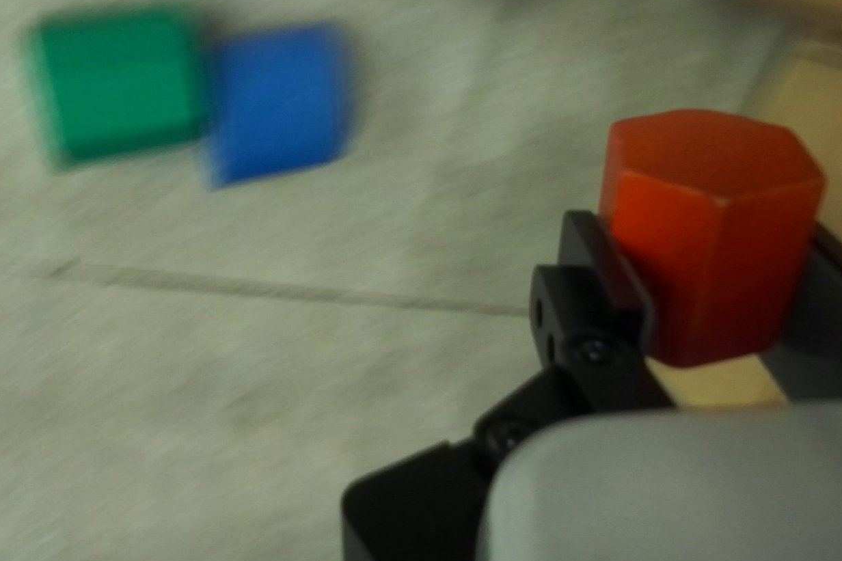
Q1. Give me the longest visible dimension of the red hexagonal block near (711, 232). Measure in millimetres.
A1. about 52 millimetres

Q2. farther from camera: the red hexagonal block near (711, 232) or the green block near (121, 84)?
A2. the green block

